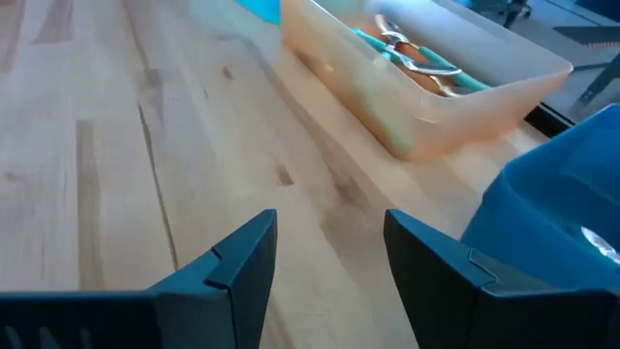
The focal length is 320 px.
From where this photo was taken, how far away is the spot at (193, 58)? around 32.1 cm
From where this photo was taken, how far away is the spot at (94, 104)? around 25.0 cm
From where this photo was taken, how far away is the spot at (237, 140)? around 24.7 cm
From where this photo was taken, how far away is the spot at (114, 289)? around 15.7 cm
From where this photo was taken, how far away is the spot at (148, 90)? around 27.3 cm
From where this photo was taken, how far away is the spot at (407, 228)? around 8.9 cm
